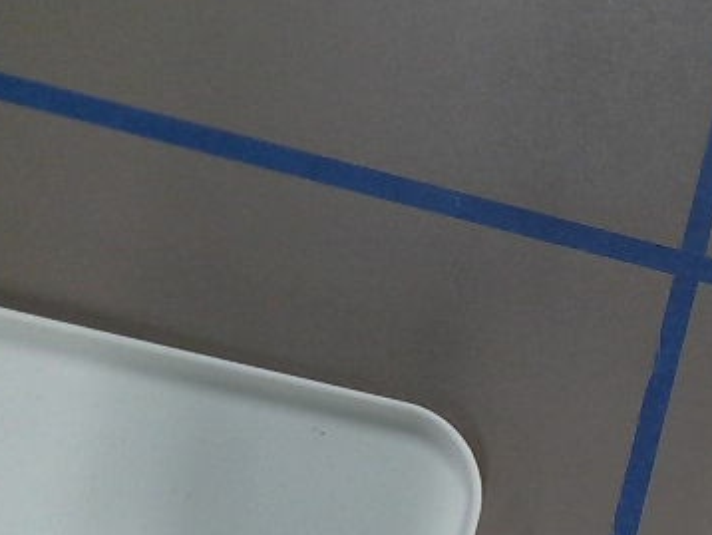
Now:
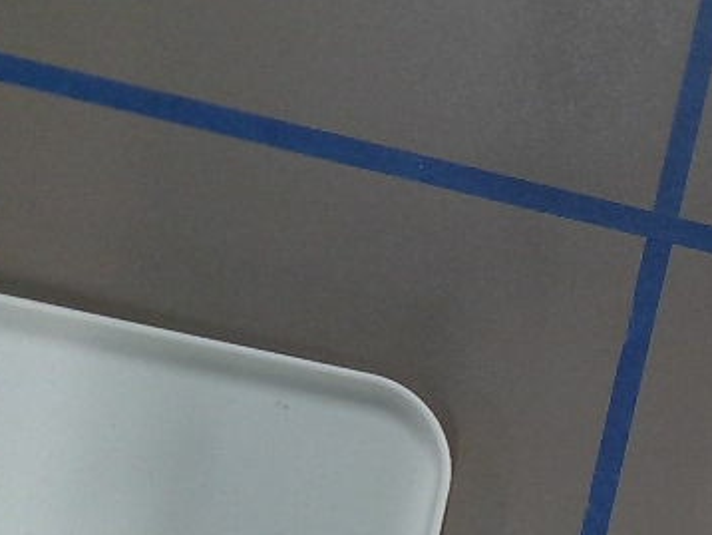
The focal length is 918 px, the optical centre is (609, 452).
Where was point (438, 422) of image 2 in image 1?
[470, 449]
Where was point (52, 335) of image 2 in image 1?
[98, 358]
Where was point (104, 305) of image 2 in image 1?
[149, 330]
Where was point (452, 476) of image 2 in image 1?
[482, 499]
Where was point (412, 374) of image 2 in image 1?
[445, 402]
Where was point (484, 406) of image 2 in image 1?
[514, 434]
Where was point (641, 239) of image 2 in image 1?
[669, 276]
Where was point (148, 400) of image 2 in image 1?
[189, 423]
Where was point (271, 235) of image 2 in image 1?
[312, 266]
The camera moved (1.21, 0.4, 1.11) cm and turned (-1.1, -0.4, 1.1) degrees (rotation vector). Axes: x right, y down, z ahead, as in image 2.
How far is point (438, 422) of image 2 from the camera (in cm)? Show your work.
Match in image 1: (470, 449)
Lens distortion: small
Corrected for the turn = (470, 449) rotated by (1.1, 0.4, -1.1) degrees = (476, 434)
Disparity in x = 476 - 438 = 38 px
Pixels from centre = 476 - 609 = -133 px
Depth = (focal length × move right - pixels from centre × move ahead) / disparity = (918 × 1.21 - (-133) × 1.11) / 38 = (1110.78 - (-147.63)) / 38 = 1258.41 / 38 = 33.1 cm
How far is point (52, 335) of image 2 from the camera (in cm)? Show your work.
Match in image 1: (98, 358)
Lens distortion: small
Corrected for the turn = (98, 358) rotated by (1.1, 0.4, -1.1) degrees = (103, 350)
Disparity in x = 103 - 52 = 51 px
Pixels from centre = 103 - 609 = -506 px
Depth = (focal length × move right - pixels from centre × move ahead) / disparity = (918 × 1.21 - (-506) × 1.11) / 51 = (1110.78 - (-561.66)) / 51 = 1672.44 / 51 = 32.8 cm
